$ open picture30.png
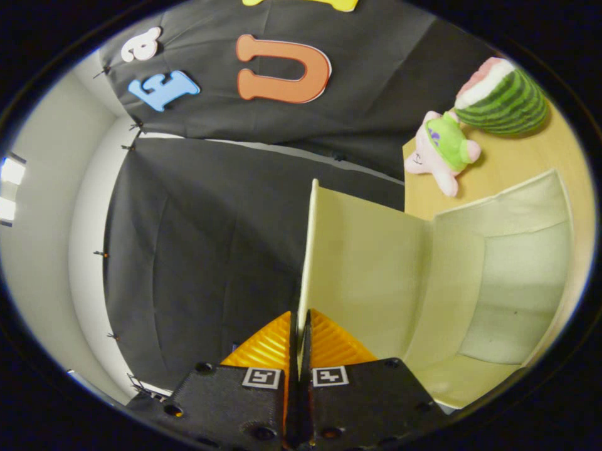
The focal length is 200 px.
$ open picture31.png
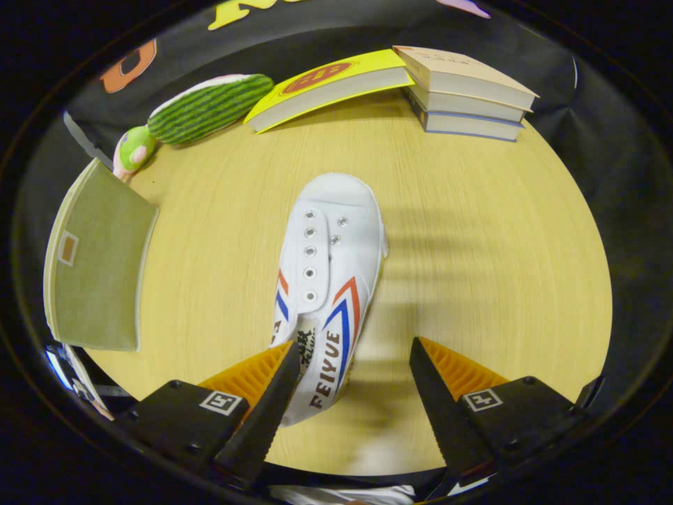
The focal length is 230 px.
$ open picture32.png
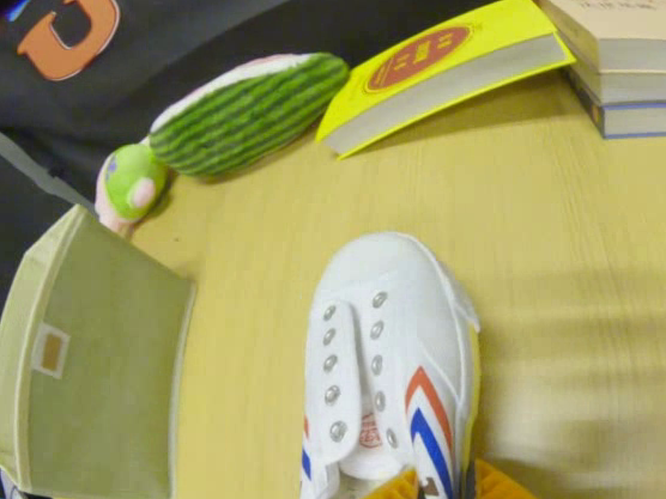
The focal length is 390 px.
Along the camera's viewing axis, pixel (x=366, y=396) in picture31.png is 164 mm out.
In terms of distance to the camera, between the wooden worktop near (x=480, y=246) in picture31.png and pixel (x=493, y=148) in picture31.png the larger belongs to pixel (x=493, y=148) in picture31.png.
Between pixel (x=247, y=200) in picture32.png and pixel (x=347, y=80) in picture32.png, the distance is 220 mm.
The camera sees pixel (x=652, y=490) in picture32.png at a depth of 116 mm.
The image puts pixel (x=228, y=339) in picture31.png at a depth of 202 mm.
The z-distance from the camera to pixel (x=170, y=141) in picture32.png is 462 mm.
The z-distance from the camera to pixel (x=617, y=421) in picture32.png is 155 mm.
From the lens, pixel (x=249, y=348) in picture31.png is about 196 mm away.
